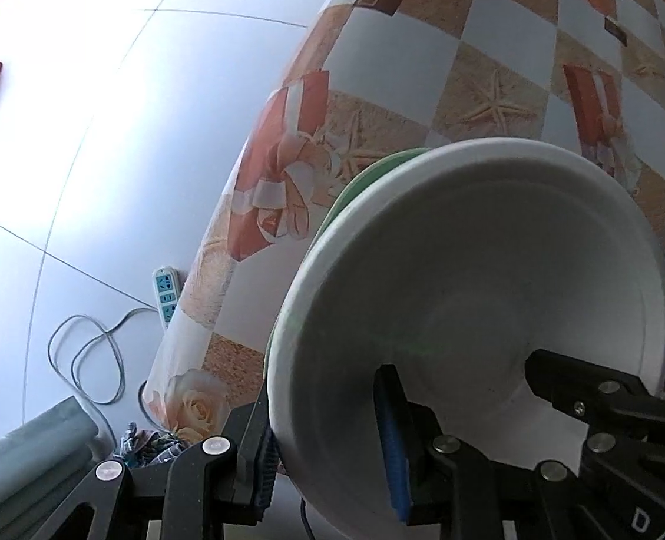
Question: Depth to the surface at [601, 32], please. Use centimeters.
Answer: 17.7 centimeters

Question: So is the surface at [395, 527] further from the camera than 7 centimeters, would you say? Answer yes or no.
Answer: yes

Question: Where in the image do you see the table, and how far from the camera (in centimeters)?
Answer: [517, 31], 17.9 centimeters

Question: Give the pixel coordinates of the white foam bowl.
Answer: [469, 261]

